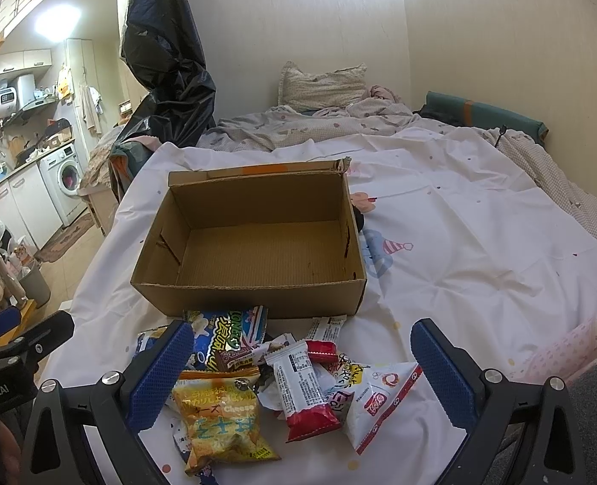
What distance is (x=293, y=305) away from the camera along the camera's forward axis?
29.9cm

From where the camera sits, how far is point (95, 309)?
1.199 feet

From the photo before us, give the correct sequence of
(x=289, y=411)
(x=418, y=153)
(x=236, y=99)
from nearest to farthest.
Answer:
(x=289, y=411) < (x=418, y=153) < (x=236, y=99)

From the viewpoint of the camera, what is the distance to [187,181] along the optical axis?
457 millimetres

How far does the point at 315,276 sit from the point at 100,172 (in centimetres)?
94.3

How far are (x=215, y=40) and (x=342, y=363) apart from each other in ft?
6.17

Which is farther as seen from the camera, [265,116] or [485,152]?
[265,116]

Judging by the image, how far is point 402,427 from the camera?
19.0 centimetres

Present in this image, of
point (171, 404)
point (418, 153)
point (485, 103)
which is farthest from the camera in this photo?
point (485, 103)

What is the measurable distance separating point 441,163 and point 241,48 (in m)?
1.47

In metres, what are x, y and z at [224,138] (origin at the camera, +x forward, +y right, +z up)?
(1.038, -0.317, 0.445)

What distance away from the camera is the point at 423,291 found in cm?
32.8

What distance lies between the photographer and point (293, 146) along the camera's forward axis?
38.21 inches

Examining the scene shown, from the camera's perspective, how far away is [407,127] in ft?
3.25

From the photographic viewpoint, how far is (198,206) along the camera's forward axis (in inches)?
16.29

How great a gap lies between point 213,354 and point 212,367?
15 millimetres

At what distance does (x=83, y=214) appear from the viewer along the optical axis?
212.6 centimetres

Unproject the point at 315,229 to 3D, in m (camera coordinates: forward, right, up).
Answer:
(0.435, 0.029, 0.022)

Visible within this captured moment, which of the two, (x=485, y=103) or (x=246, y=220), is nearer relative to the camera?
(x=246, y=220)

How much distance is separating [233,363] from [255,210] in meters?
0.26

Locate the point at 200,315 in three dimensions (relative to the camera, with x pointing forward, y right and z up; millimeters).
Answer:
(280, -114, -84)

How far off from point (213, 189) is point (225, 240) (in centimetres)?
9.2

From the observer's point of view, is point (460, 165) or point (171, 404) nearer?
point (171, 404)
